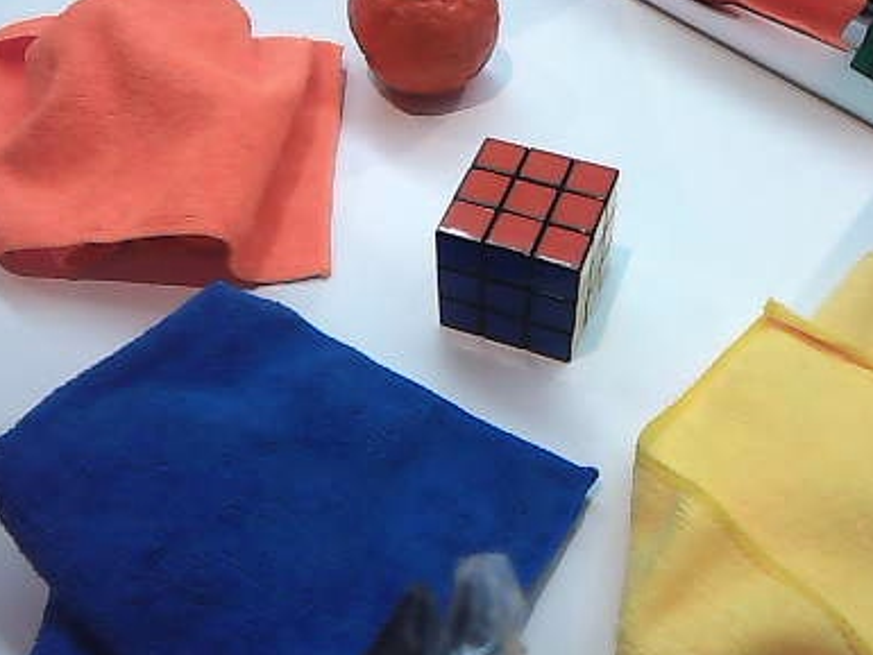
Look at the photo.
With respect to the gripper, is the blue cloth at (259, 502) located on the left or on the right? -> Pretty sure it's left.
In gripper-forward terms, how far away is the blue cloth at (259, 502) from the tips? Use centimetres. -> Roughly 17.2 cm.
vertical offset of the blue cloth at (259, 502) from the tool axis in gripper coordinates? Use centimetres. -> It's 17.8 cm down in the gripper's frame.
